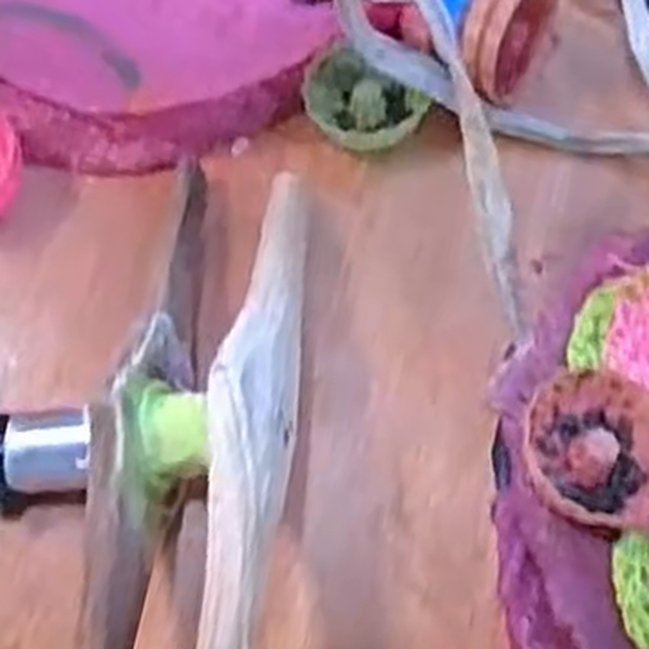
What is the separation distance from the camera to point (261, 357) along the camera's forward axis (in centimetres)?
45.1

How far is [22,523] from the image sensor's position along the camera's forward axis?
1.628 ft

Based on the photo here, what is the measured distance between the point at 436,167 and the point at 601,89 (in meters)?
0.101

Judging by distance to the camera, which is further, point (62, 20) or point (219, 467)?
point (62, 20)

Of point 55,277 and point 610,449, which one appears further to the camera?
point 55,277

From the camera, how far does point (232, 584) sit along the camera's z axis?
39.8 centimetres

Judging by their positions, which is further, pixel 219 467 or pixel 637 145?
pixel 637 145

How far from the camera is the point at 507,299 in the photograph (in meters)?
0.494

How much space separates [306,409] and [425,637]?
115 mm

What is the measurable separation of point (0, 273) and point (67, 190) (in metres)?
0.054

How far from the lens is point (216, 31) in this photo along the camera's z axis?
580 millimetres

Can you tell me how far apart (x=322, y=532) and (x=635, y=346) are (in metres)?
0.152

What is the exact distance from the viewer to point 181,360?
502 mm

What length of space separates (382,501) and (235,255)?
0.492ft

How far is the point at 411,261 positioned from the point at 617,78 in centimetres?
15.8

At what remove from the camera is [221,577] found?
398 millimetres

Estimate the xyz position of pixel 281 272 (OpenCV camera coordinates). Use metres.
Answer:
(-0.019, -0.023, 0.503)

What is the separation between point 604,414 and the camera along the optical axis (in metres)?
0.444

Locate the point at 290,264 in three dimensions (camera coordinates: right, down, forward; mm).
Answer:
(-15, -26, 509)

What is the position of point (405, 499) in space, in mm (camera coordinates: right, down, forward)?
(35, 76, 482)

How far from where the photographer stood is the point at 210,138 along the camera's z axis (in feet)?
1.895
